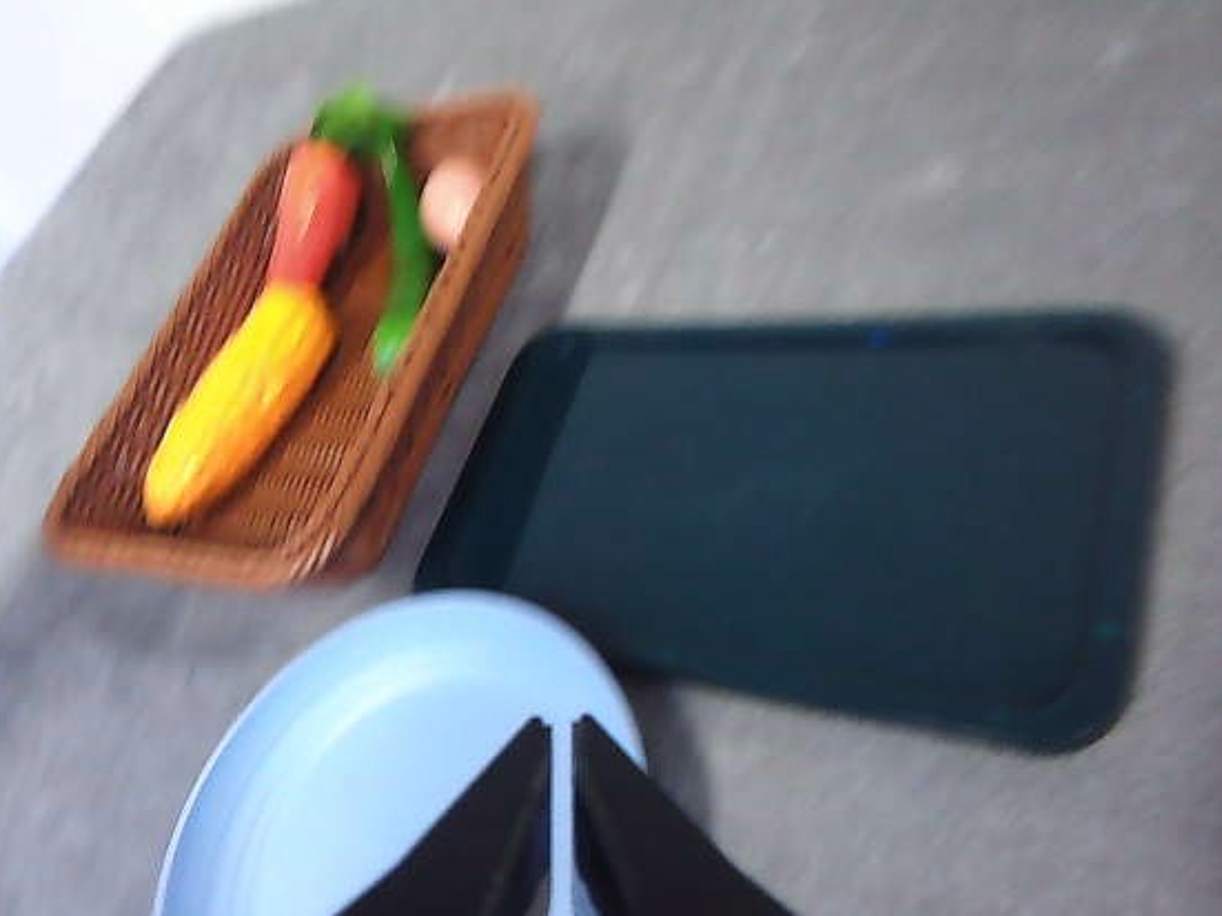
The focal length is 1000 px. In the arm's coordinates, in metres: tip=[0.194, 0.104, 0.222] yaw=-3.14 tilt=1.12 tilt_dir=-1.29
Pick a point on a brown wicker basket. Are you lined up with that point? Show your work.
Brown wicker basket: pixel (304, 533)
Going straight down, the gripper lands: below the image
Gap right in the image: about -0.183 m
Gap up in the image: about 0.180 m
Image right, in the arm's axes = (cos(yaw), sin(yaw)) = (cos(-3.14), sin(-3.14)) = (-1.000, -0.002)
Image up, in the arm's axes = (-sin(yaw), cos(yaw)) = (0.002, -1.000)
Move = gap right * image right + gap up * image up = -0.183 * (-1.000, -0.002) + 0.180 * (0.002, -1.000) = (0.183, -0.180) m
Target = tip + move = (0.194, 0.104) + (0.183, -0.180) = (0.377, -0.076) m
Length of the move = sqrt(0.183^2 + (-0.180)^2) = 0.257 m
Lined up (within 0.02 m)? 0.257 >= 0.02, so no
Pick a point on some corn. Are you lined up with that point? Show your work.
Corn: pixel (240, 400)
Going straight down, the gripper lands: below the image
Gap right in the image: about -0.251 m
Gap up in the image: about 0.289 m
Image right, in the arm's axes = (cos(yaw), sin(yaw)) = (cos(-3.14), sin(-3.14)) = (-1.000, -0.002)
Image up, in the arm's axes = (-sin(yaw), cos(yaw)) = (0.002, -1.000)
Move = gap right * image right + gap up * image up = -0.251 * (-1.000, -0.002) + 0.289 * (0.002, -1.000) = (0.252, -0.288) m
Target = tip + move = (0.194, 0.104) + (0.252, -0.288) = (0.446, -0.184) m
Length of the move = sqrt(0.252^2 + (-0.288)^2) = 0.383 m
Lined up (within 0.02 m)? 0.383 >= 0.02, so no
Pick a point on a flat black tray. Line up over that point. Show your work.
Flat black tray: pixel (828, 511)
Going straight down, the gripper lands: below the image
Gap right in the image: about 0.004 m
Gap up in the image: about 0.166 m
Image right, in the arm's axes = (cos(yaw), sin(yaw)) = (cos(-3.14), sin(-3.14)) = (-1.000, -0.002)
Image up, in the arm's axes = (-sin(yaw), cos(yaw)) = (0.002, -1.000)
Move = gap right * image right + gap up * image up = 0.004 * (-1.000, -0.002) + 0.166 * (0.002, -1.000) = (-0.004, -0.166) m
Target = tip + move = (0.194, 0.104) + (-0.004, -0.166) = (0.190, -0.062) m
Length of the move = sqrt((-0.004)^2 + (-0.166)^2) = 0.166 m
Lined up already (within 0.02 m)? 0.166 >= 0.02, so no
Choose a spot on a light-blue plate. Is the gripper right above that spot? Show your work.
Light-blue plate: pixel (342, 799)
Going straight down, the gripper lands: below the image
Gap right in the image: about -0.202 m
Gap up in the image: about 0.100 m
Image right, in the arm's axes = (cos(yaw), sin(yaw)) = (cos(-3.14), sin(-3.14)) = (-1.000, -0.002)
Image up, in the arm's axes = (-sin(yaw), cos(yaw)) = (0.002, -1.000)
Move = gap right * image right + gap up * image up = -0.202 * (-1.000, -0.002) + 0.100 * (0.002, -1.000) = (0.202, -0.100) m
Target = tip + move = (0.194, 0.104) + (0.202, -0.100) = (0.396, 0.004) m
Length of the move = sqrt(0.202^2 + (-0.100)^2) = 0.225 m
Lined up (within 0.02 m)? 0.225 >= 0.02, so no
